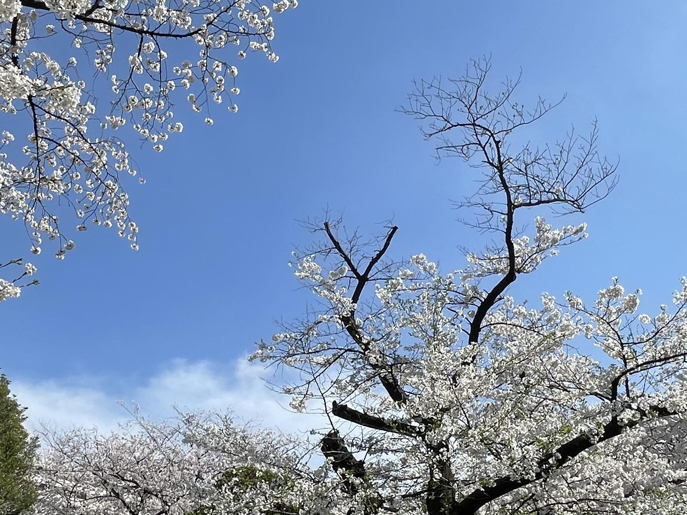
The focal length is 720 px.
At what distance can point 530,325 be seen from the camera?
11232 millimetres

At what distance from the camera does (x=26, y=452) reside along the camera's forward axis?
65.0ft

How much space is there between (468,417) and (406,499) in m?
1.37

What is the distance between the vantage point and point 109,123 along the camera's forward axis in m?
6.20

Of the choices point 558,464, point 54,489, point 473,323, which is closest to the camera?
point 558,464

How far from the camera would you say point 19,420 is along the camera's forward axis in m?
19.3

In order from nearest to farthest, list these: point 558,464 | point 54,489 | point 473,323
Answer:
point 558,464 < point 473,323 < point 54,489

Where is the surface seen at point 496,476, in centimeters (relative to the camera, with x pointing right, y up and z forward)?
(174, -251, 810)

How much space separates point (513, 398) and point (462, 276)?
1.93 metres

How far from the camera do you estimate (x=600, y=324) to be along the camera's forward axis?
9.15 metres

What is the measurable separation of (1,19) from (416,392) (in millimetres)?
6428

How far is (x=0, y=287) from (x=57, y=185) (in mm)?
1252

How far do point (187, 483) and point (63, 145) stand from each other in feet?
60.5

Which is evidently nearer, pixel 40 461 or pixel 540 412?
pixel 540 412

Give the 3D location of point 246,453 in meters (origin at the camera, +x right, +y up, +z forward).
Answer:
(-1.39, -2.82, 10.04)

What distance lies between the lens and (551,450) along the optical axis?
26.2 ft

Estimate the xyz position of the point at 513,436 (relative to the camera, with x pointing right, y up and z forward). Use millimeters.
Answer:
(2056, -2186, 8641)

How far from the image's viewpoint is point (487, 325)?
10.4 metres

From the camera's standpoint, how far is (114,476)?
22.6m

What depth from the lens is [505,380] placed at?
9.48 metres

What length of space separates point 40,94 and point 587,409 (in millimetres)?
6767

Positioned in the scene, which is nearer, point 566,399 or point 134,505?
point 566,399

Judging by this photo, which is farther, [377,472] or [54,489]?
[54,489]
